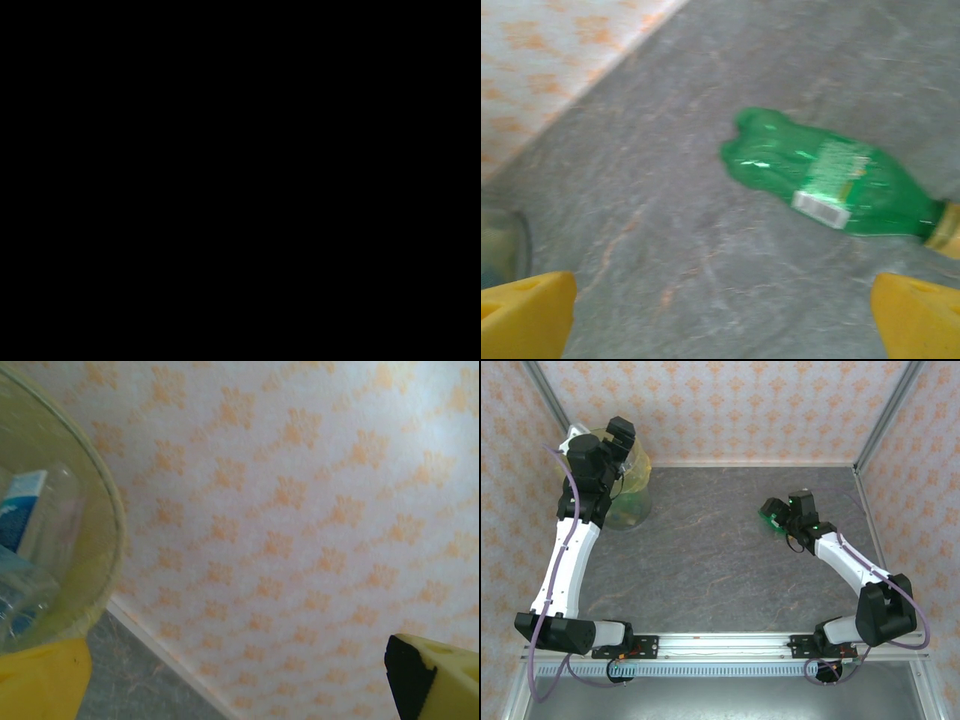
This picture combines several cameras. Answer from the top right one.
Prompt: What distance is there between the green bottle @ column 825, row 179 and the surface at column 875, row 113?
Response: In the real scene, the green bottle @ column 825, row 179 and the surface at column 875, row 113 are separated by 8.9 centimeters, point to point.

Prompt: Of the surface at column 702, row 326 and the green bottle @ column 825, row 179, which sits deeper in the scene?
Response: Between the surface at column 702, row 326 and the green bottle @ column 825, row 179, the one lying at greater depth is the surface at column 702, row 326.

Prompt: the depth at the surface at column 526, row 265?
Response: The surface at column 526, row 265 has a depth from the camera of 46.6 centimeters.

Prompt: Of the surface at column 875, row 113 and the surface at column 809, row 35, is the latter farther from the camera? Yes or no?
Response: Yes

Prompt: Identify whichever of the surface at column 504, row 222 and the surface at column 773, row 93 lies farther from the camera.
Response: Out of the surface at column 504, row 222 and the surface at column 773, row 93, the one further from the camera is the surface at column 504, row 222.

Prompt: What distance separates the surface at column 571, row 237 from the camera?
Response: Relative to the camera, the surface at column 571, row 237 sits at a depth of 41.8 centimeters.

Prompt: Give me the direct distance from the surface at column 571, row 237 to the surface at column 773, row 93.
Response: A straight line from the surface at column 571, row 237 to the surface at column 773, row 93 would be 34.5 centimeters long.

